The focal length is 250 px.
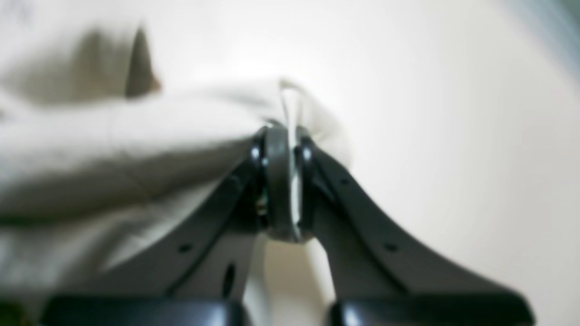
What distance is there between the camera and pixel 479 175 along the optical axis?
223 millimetres

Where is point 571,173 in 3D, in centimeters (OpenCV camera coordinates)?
(27.8, 1.0, 24.0)

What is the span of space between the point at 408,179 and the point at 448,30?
176mm

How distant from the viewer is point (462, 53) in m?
0.256

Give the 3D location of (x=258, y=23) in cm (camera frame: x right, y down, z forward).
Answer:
(-2.9, -12.9, 22.7)

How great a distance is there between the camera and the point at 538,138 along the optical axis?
24.4 cm

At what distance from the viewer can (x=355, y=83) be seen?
0.744ft

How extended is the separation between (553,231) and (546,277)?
0.043 meters

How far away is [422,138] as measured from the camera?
0.732 ft

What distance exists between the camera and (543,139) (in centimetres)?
24.5

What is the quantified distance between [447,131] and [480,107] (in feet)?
0.168

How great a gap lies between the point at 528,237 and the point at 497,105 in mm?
127

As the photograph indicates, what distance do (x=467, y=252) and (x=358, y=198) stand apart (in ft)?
0.625

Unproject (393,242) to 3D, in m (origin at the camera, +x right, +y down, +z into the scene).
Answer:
(0.024, 0.019, 0.059)

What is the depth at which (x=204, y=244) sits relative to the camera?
6.1 centimetres

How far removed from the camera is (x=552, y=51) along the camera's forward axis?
287 millimetres

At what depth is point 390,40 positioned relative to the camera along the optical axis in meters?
0.246

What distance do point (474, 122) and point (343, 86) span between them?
132mm
